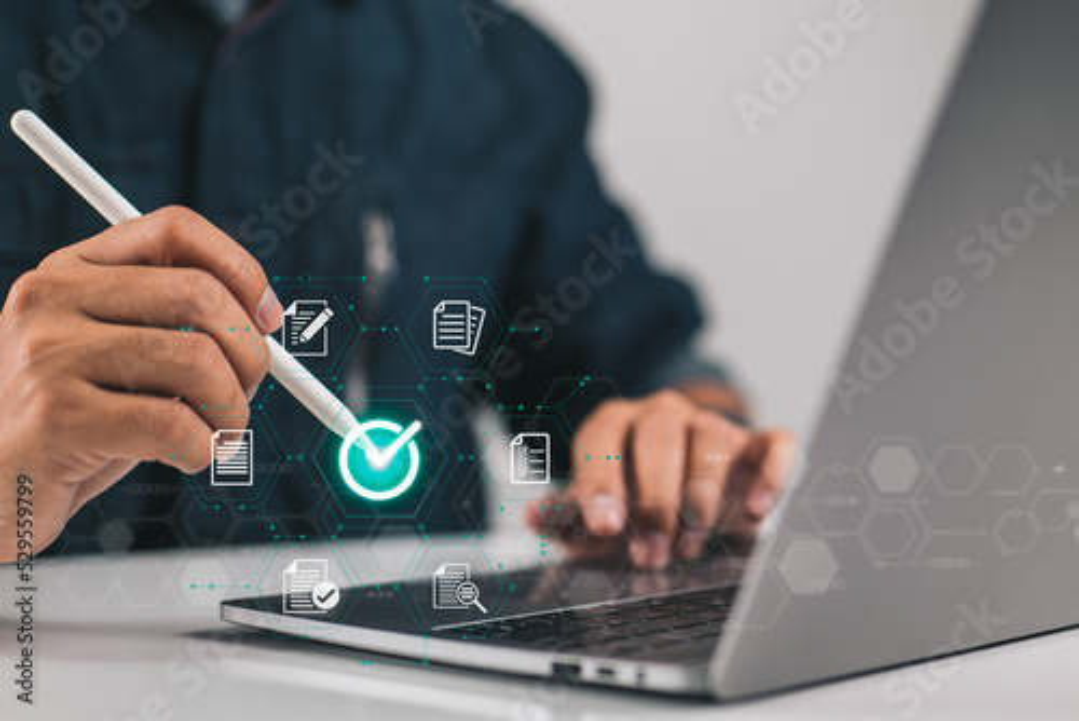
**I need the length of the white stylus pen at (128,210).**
approximately 169 mm

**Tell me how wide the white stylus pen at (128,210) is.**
approximately 10 mm

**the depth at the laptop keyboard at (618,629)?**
approximately 475 mm

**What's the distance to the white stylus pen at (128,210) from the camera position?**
approximately 548 mm

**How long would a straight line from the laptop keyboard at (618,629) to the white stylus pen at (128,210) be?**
approximately 231 mm

